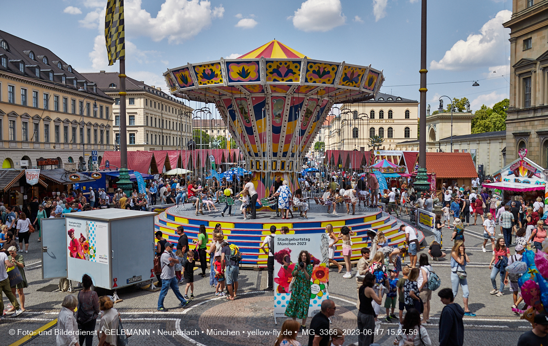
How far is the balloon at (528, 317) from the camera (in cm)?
573.4
